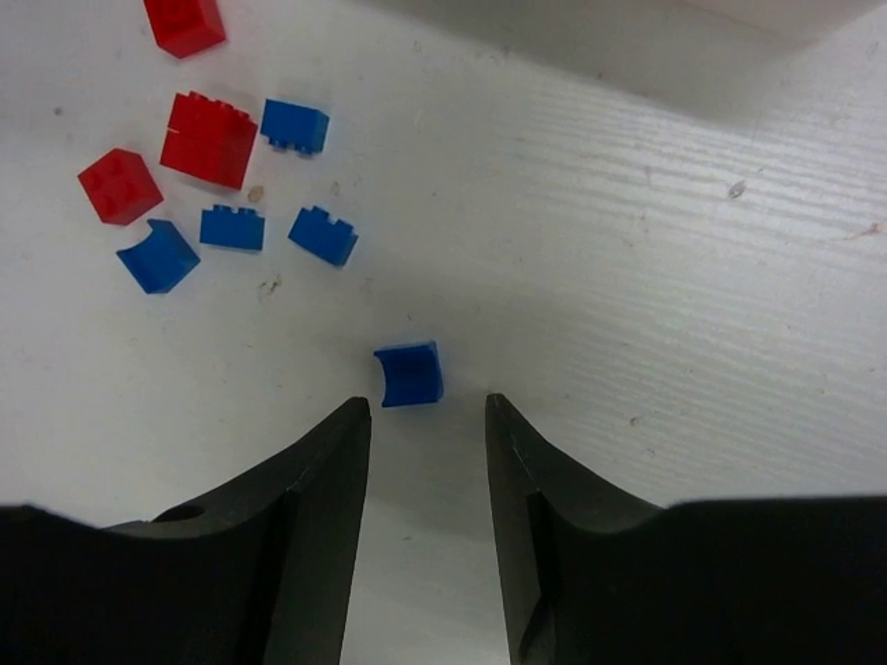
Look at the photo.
Hey, is the small blue brick near (239, 229) within 4.1 centimeters of your fingertips right now? (yes/no)

no

Can you confirm the small blue lego near (161, 259) lies to the right of the end effector? (yes/no)

no

How far in the gripper's pointing direction does the small blue lego near (161, 259) lie beyond the fingertips?

4.0 centimeters

